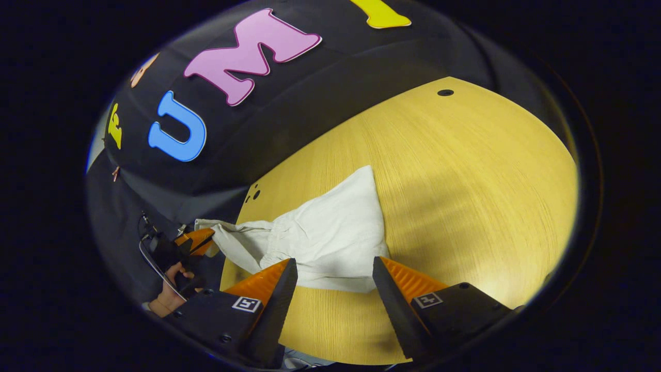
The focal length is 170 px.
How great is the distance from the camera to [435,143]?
27.5cm

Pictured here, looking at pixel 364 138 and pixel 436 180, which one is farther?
pixel 364 138

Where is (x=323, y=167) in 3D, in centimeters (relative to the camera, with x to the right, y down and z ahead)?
(-2.5, -7.8, 48.6)

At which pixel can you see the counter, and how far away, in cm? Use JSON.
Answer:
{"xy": [465, 170], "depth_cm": 20.5}

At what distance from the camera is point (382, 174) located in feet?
1.055

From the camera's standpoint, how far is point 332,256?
0.251 meters

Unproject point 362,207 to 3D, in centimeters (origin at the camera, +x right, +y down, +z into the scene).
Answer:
(5.4, 3.4, 27.8)

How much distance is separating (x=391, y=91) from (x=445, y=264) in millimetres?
609

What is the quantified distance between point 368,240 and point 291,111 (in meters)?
0.545

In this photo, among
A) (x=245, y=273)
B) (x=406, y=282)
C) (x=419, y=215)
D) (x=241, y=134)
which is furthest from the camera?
(x=241, y=134)

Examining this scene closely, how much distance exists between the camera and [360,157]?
15.76 inches

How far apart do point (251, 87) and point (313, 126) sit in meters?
0.299

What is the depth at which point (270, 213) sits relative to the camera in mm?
529

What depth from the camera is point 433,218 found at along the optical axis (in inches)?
8.08

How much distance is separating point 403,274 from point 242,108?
657 millimetres

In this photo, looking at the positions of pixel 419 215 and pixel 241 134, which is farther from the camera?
pixel 241 134

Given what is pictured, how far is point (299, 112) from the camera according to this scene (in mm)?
541

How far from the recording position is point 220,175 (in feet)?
2.318
